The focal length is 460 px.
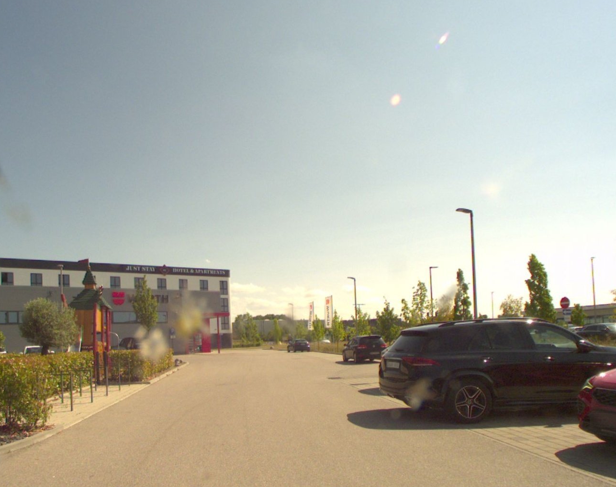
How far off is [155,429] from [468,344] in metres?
5.63

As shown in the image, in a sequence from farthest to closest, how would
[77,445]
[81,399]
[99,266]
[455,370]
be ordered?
[99,266]
[81,399]
[455,370]
[77,445]

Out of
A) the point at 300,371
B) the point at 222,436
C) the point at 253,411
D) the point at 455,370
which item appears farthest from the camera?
the point at 300,371

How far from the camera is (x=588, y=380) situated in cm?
670

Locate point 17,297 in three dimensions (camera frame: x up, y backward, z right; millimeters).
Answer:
(-4224, -36679, -25516)

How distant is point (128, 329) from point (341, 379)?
32571mm

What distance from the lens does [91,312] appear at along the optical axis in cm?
1931

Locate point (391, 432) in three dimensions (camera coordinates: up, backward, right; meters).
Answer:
(-2.87, -7.22, 1.27)

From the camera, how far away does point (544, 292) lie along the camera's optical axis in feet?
122

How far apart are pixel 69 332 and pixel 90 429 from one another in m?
8.14

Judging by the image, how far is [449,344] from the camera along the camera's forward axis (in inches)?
340

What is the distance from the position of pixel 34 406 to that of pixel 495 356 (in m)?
7.72

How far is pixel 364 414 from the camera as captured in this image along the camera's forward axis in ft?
28.9

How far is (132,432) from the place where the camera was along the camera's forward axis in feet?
21.7

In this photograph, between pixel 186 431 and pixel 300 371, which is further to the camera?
pixel 300 371

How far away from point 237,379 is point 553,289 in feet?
93.2

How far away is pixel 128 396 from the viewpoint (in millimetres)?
11230

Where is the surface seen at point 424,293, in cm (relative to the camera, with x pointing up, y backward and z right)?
(-368, -3549, 791)

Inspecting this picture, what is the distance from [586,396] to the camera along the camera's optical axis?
21.3 ft

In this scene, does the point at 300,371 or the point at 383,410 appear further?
the point at 300,371

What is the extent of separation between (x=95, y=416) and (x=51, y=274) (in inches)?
2635

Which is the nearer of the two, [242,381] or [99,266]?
[242,381]

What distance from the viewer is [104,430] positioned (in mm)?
6694
